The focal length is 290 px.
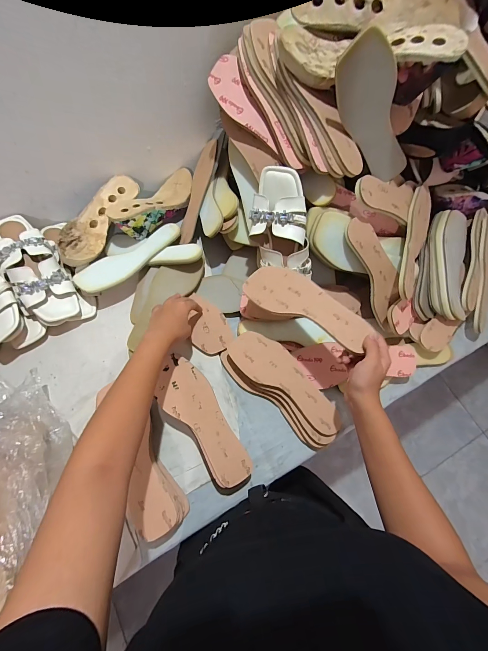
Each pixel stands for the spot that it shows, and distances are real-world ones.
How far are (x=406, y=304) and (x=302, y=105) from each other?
0.40 m

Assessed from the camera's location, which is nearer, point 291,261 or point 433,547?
point 433,547

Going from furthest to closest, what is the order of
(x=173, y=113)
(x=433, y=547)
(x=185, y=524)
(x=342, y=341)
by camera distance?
1. (x=173, y=113)
2. (x=185, y=524)
3. (x=342, y=341)
4. (x=433, y=547)

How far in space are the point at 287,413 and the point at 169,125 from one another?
64.1cm

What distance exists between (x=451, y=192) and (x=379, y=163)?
9.82 inches

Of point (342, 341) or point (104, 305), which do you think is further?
point (104, 305)

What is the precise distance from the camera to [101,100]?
546 mm

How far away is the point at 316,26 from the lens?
428 millimetres

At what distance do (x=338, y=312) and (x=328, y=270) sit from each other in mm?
209

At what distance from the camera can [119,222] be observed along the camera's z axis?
0.59 m

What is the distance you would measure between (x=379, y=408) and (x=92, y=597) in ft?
1.17

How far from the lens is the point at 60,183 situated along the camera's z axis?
23.73 inches

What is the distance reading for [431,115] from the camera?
537 mm

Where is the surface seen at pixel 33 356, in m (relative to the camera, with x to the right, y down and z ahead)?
(-0.419, 0.062, 0.578)

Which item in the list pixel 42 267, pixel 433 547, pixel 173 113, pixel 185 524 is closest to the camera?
pixel 433 547

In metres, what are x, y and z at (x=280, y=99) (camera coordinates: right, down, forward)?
(0.058, -0.365, 0.470)

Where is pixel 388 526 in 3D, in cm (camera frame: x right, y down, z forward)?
(18.0, 24.9, 36.1)

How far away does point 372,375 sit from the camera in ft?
1.33

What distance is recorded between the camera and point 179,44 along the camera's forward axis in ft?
1.73

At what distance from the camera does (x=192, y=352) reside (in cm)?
59.1

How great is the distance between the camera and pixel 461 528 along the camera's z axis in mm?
1168

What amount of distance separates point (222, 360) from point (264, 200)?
0.31m

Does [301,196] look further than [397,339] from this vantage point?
No
